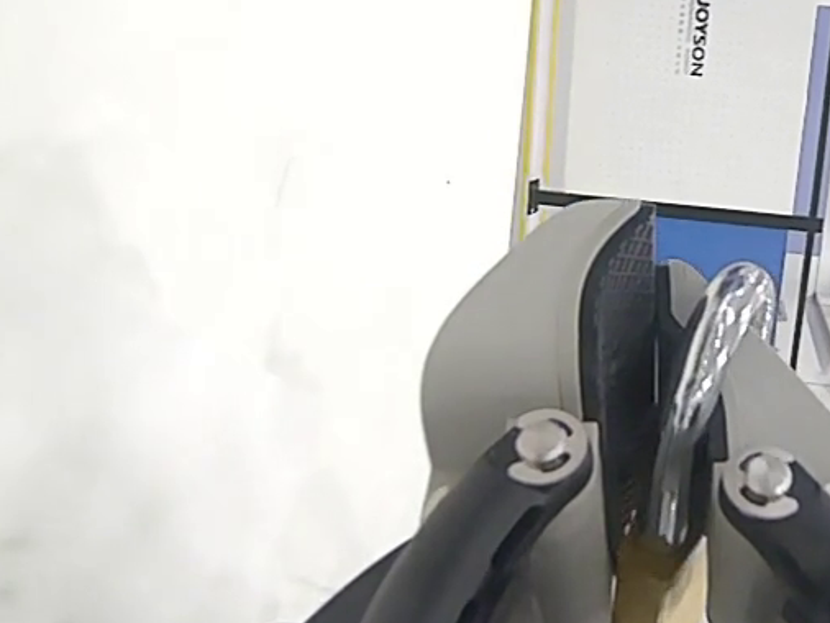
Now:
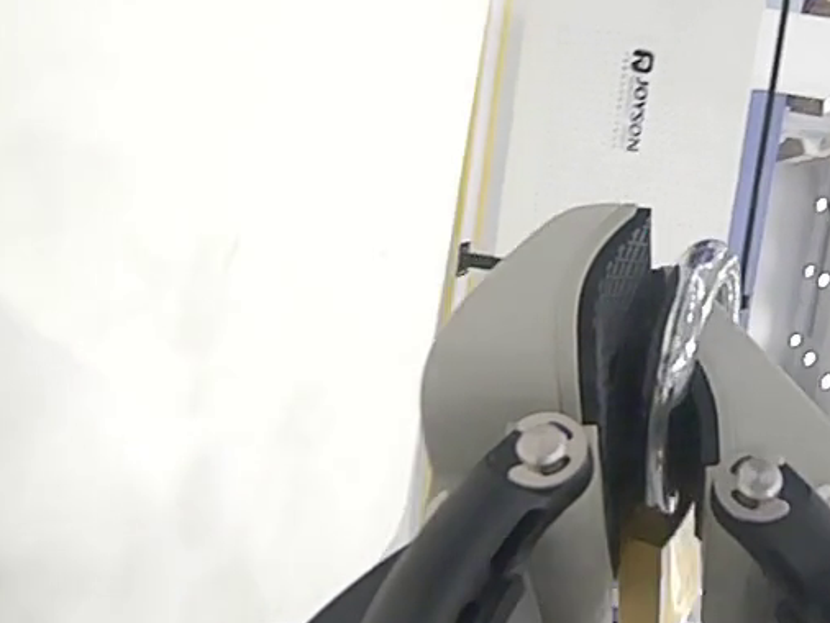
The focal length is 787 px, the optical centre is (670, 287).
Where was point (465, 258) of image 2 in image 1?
[534, 195]
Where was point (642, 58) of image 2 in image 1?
out of view
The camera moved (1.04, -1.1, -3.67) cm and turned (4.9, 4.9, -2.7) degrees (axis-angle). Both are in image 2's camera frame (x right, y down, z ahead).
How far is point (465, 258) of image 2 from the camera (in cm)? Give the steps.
In image 1: (534, 195)
Lens distortion: small
With the camera's turn undone = (534, 195) rotated by (-4.9, -4.9, 2.7) degrees = (468, 254)
Shift in y = 254 − 258 = -4 px, too small to triangulate
Depth by eye ≈ 318.6 cm
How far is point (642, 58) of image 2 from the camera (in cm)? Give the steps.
In image 1: out of view, so can't triangulate
Depth by eye ≈ 301.4 cm
